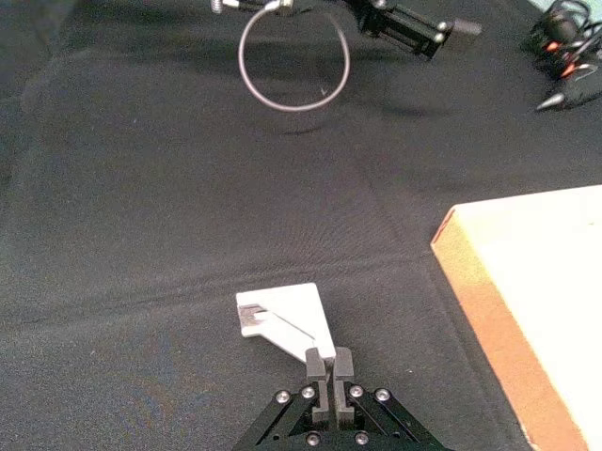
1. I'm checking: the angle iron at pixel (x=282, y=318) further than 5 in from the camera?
Yes
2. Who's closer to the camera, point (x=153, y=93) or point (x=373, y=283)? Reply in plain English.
Point (x=373, y=283), I think.
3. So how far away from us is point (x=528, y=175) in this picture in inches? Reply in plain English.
Point (x=528, y=175) sits about 11.8 in away.
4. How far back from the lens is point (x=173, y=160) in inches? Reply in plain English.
About 10.8 in.
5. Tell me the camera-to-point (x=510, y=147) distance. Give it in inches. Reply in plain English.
Roughly 12.5 in.
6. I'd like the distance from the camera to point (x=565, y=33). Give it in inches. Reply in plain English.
It's roughly 15.0 in from the lens.
